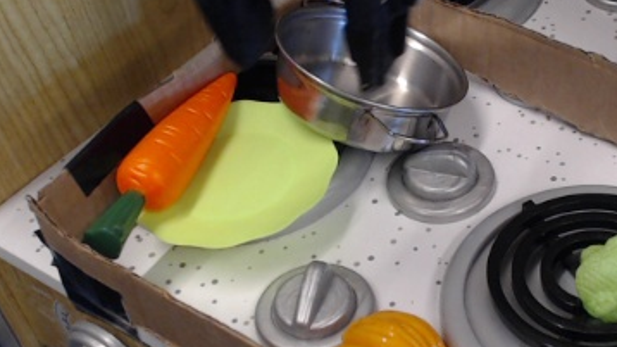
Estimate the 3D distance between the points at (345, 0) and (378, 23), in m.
0.014
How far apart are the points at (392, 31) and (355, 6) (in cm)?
3.6
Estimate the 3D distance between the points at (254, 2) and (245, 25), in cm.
1.0
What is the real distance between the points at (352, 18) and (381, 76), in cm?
2.9
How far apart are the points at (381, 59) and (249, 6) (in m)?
0.063
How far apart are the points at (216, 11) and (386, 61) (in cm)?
6.8
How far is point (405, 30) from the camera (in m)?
0.397
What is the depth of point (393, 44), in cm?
40.2
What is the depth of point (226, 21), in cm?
39.5
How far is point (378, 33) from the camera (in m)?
0.370
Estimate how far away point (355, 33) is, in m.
0.374
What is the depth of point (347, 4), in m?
0.365
